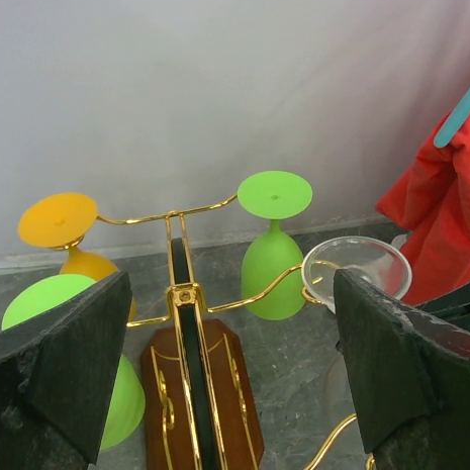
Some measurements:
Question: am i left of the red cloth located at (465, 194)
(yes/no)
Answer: yes

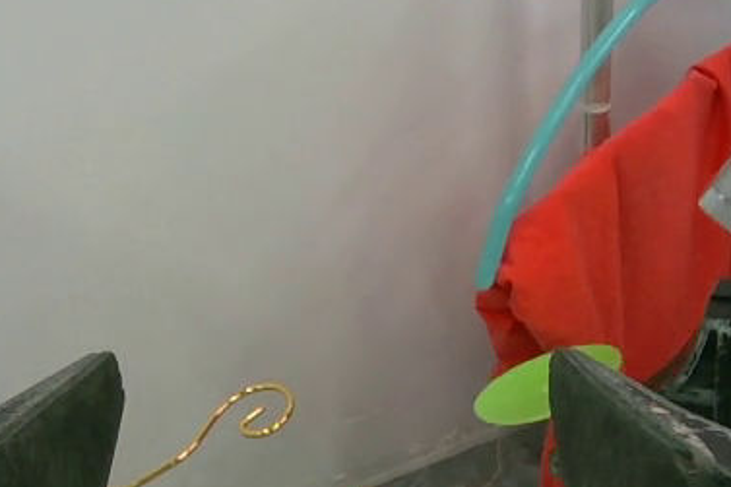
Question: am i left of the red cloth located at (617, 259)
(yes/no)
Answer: yes

